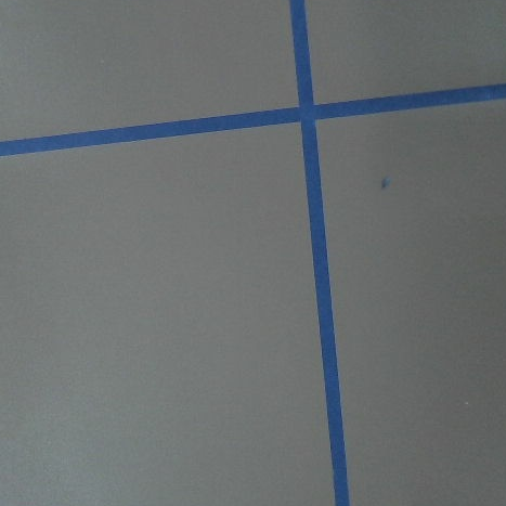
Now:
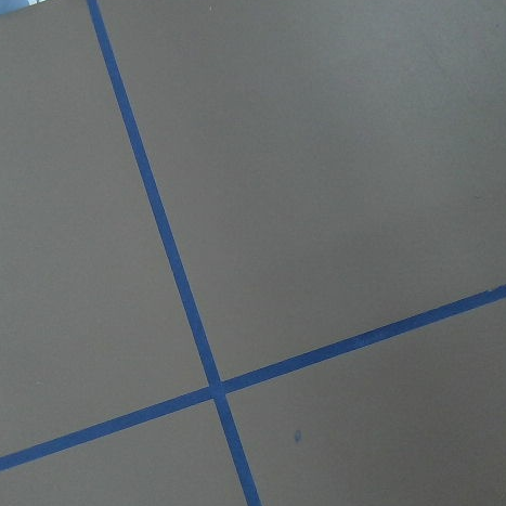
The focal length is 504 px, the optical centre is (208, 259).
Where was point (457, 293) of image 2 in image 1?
out of view
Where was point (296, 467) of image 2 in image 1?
[374, 213]
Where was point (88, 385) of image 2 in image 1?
[162, 76]
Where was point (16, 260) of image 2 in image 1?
out of view
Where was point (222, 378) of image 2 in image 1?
[316, 101]
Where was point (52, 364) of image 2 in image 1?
[124, 44]
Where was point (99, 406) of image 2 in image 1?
[170, 103]
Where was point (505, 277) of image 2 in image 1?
out of view
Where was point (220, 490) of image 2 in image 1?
[286, 219]
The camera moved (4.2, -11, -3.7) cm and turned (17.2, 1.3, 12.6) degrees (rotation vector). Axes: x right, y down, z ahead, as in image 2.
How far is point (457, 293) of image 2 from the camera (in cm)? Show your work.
Same point in image 1: out of view, so can't triangulate
Depth by eye ~ 41.1 cm
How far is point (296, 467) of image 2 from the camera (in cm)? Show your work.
Same point in image 1: (374, 213)
Lens distortion: small
Corrected for the turn = (374, 213) rotated by (-17.2, -1.3, -12.6) degrees = (365, 330)
Disparity in y = 330 - 467 = -137 px
Pixels from centre = 330 - 259 = 71 px
Depth = (focal length * move down - pixels from centre * move ahead) / disparity = (504 * (-11) - 71 * (-3.7)) / (-137) = (-5544 - (-262.7)) / (-137) = -5281.3 / (-137) = 38.5 cm
